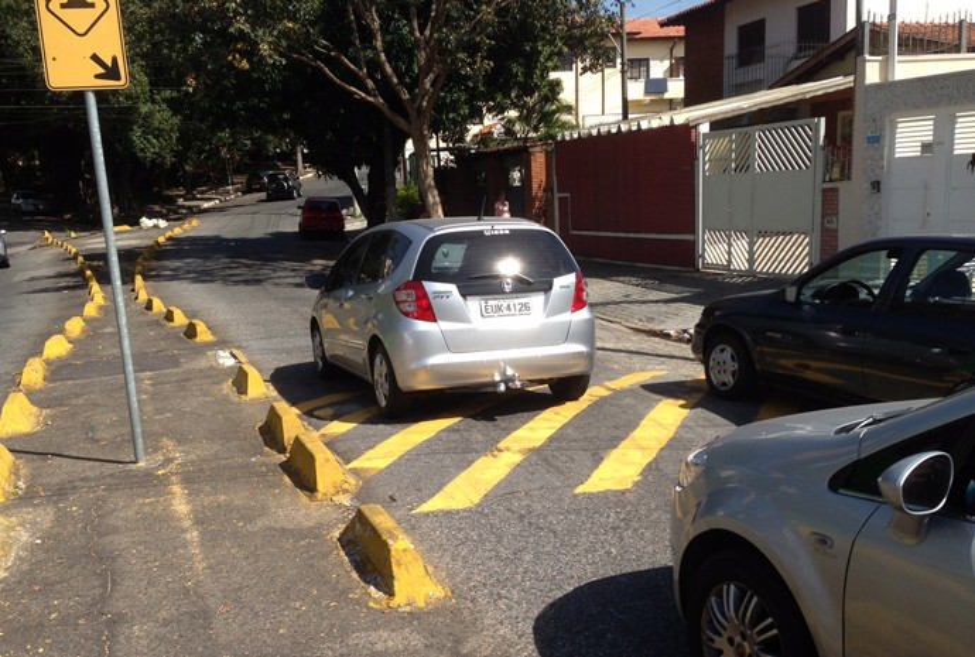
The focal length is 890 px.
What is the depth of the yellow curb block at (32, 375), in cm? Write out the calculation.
Opposite edges: (33, 357), (33, 390)
Real span: about 34.1 cm
Span in the image = 390 - 357 = 33 px
Distance from the camera = focal length * real span / span in the image = 890 * 34.1 / 33 = 919.7 cm
